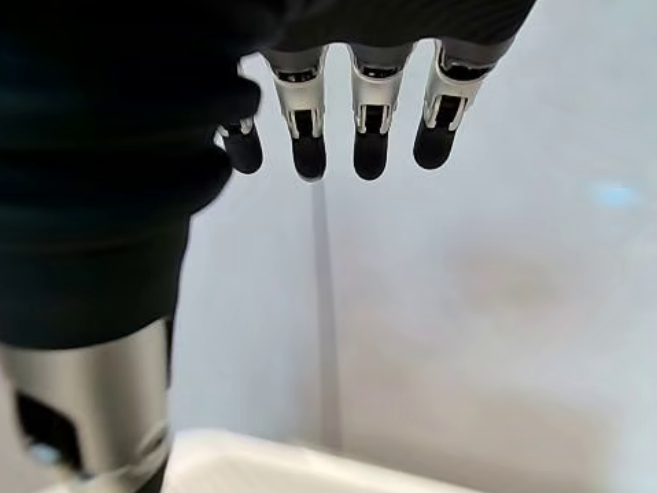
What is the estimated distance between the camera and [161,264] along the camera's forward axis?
63 mm

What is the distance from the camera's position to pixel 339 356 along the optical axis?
59.6cm

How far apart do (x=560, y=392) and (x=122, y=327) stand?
1.621 feet

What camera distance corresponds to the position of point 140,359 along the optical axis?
74 mm

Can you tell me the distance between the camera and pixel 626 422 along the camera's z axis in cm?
41.6

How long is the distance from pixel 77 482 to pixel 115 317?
1.71 inches

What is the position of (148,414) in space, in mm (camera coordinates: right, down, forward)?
(-34, 32, 81)

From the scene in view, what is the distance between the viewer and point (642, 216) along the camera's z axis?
395 mm

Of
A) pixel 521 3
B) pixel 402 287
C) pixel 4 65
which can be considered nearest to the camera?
pixel 4 65

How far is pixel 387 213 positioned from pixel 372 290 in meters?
0.102

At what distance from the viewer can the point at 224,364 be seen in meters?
0.719

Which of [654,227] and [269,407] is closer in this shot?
[654,227]

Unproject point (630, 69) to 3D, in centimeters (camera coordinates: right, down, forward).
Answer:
(25.8, -15.1, 37.7)

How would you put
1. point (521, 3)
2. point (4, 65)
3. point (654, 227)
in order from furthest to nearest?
point (654, 227)
point (521, 3)
point (4, 65)

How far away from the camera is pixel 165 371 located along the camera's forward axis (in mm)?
83

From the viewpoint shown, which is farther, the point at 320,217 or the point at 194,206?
the point at 320,217

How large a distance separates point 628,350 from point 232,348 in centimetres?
54.1

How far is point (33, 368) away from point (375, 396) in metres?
0.544

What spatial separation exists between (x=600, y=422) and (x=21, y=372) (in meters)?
0.512

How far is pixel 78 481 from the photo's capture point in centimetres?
8.0

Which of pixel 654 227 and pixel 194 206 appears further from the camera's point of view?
pixel 654 227

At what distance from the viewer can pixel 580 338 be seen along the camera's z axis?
17.11 inches

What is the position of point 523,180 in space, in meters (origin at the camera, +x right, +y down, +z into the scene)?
(0.197, -0.066, 0.441)
